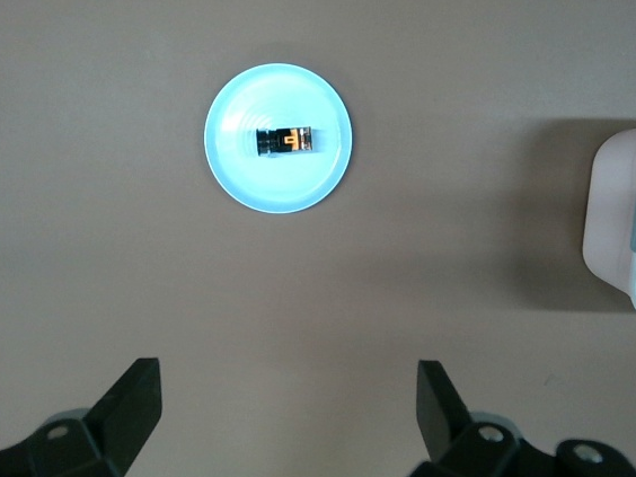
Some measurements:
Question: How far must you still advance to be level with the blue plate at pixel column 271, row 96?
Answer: approximately 16.0in

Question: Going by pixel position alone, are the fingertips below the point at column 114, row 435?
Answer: no

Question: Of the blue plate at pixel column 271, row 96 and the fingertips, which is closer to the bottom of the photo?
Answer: the fingertips

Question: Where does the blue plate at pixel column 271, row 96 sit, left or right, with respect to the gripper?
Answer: left

